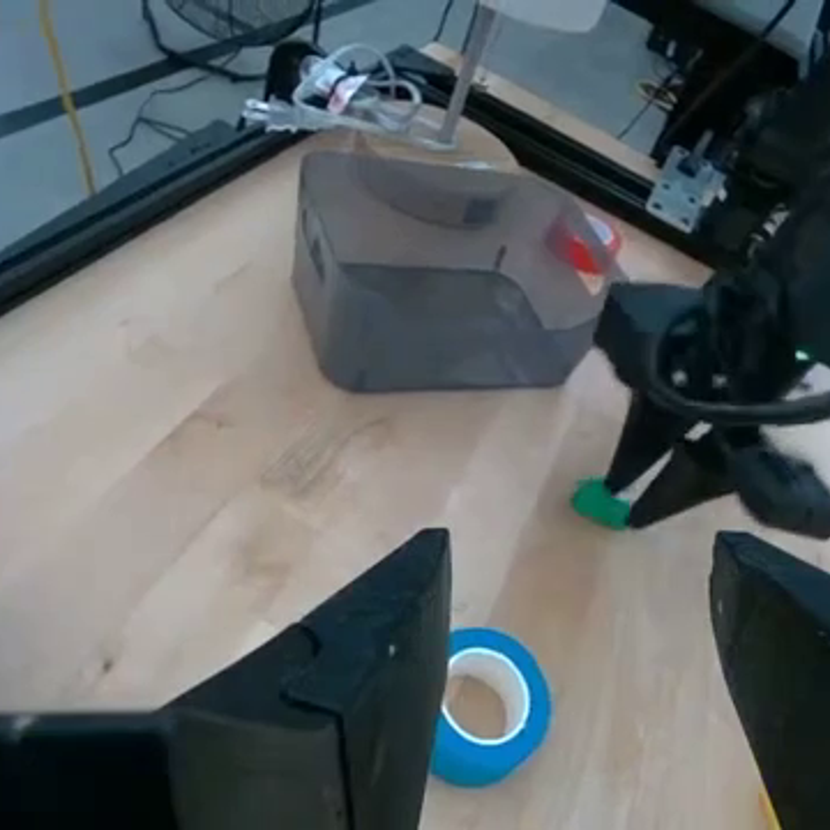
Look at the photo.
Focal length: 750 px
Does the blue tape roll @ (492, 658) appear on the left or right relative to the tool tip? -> left
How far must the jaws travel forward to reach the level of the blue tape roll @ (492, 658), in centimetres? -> 18.4
